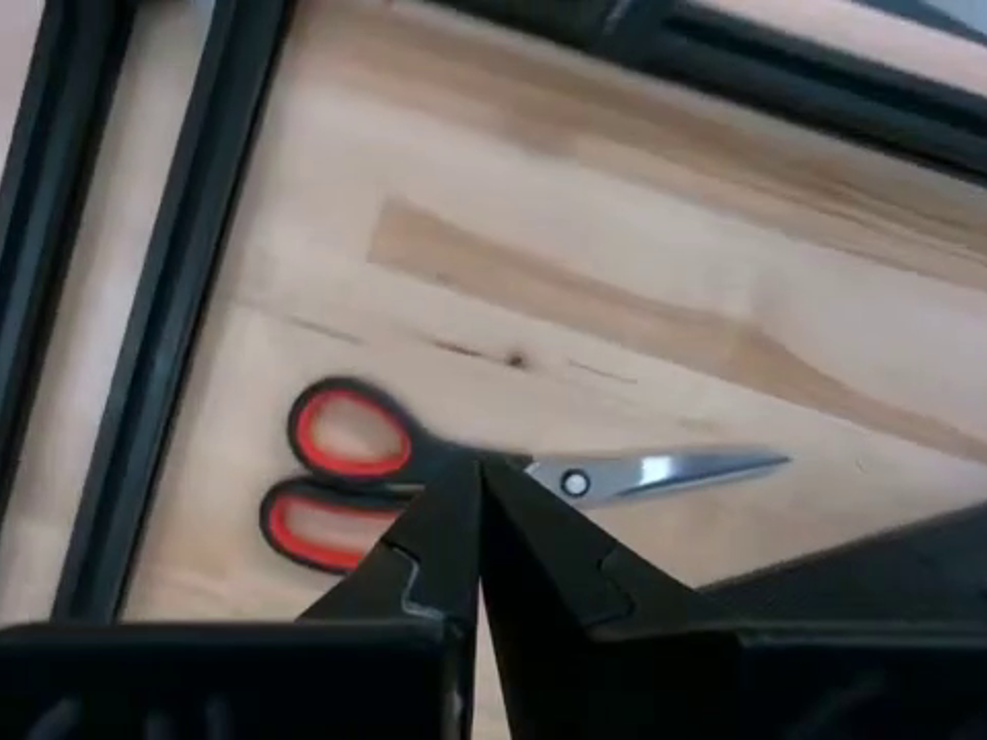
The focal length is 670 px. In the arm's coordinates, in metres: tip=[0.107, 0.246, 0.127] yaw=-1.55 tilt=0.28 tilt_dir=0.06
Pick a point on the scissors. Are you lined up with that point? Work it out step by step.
Scissors: at (356, 486)
Spot straight below the gripper: (461, 402)
Offset right in the picture ≈ -0.039 m
Offset up in the picture ≈ -0.031 m
Picture right, in the arm's axes = (cos(yaw), sin(yaw)) = (cos(-1.55), sin(-1.55)) = (0.021, -1.000)
Picture up, in the arm's axes = (-sin(yaw), cos(yaw)) = (1.000, 0.021)
Move = offset right × picture right + offset up × picture up = -0.039 × (0.021, -1.000) + (-0.031) × (1.000, 0.021) = (-0.032, 0.038) m
New position = tip + move = (0.107, 0.246) + (-0.032, 0.038) = (0.075, 0.284) m
Length of the move = √((-0.032)² + 0.038²) = 0.050 m
Lined up (within 0.02 m)? 0.050 ≥ 0.02, so no
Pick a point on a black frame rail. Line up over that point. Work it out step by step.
Black frame rail: at (83, 33)
Spot straight below the gripper: (461, 402)
Offset right in the picture ≈ -0.128 m
Offset up in the picture ≈ 0.127 m
Picture right, in the arm's axes = (cos(yaw), sin(yaw)) = (cos(-1.55), sin(-1.55)) = (0.021, -1.000)
Picture up, in the arm's axes = (-sin(yaw), cos(yaw)) = (1.000, 0.021)
Move = offset right × picture right + offset up × picture up = -0.128 × (0.021, -1.000) + 0.127 × (1.000, 0.021) = (0.124, 0.131) m
New position = tip + move = (0.107, 0.246) + (0.124, 0.131) = (0.231, 0.377) m
Length of the move = √(0.124² + 0.131²) = 0.180 m
Lined up already (within 0.02 m)? 0.180 ≥ 0.02, so no
